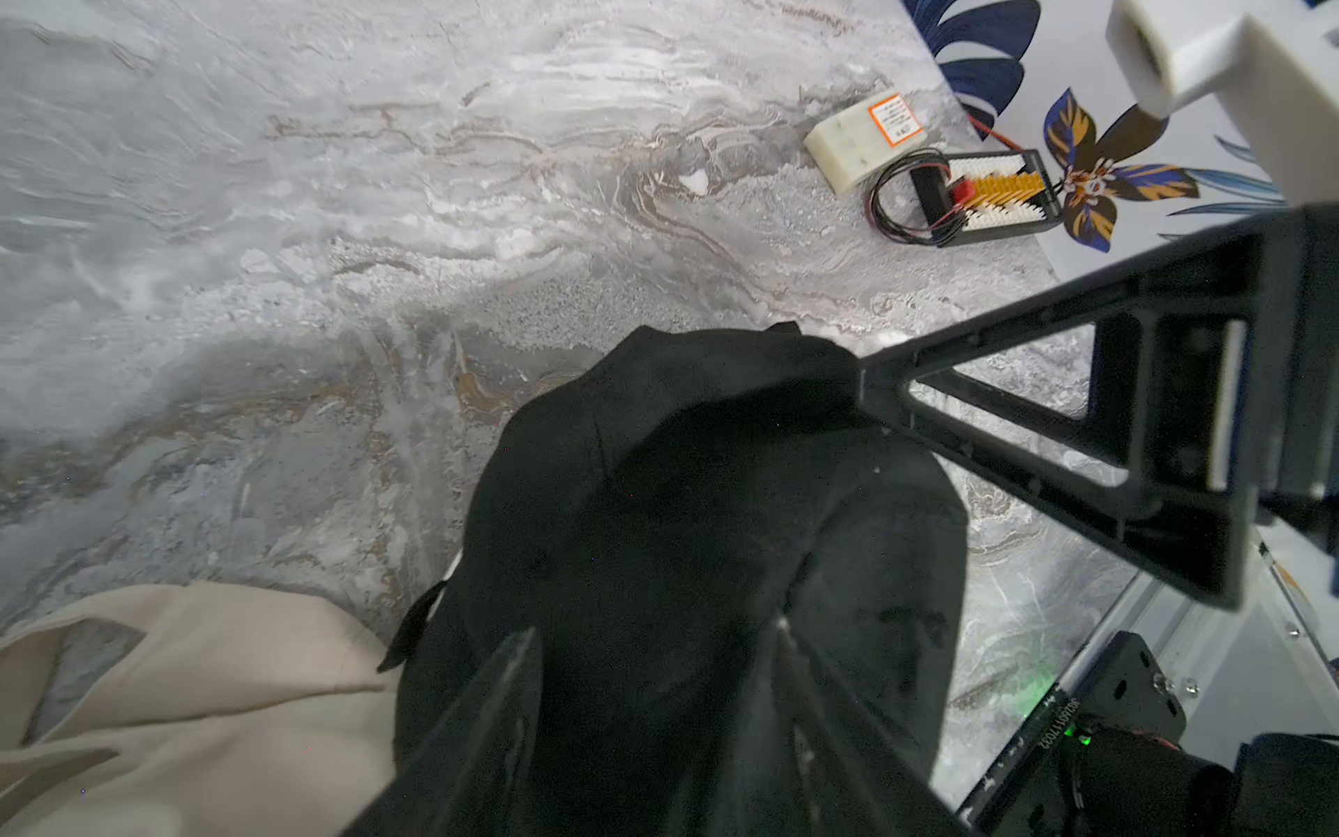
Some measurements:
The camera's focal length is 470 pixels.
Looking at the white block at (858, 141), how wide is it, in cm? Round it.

5 cm

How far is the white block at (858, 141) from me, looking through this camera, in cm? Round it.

35 cm

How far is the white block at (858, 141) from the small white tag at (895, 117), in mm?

49 mm

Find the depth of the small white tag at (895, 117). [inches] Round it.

14 in

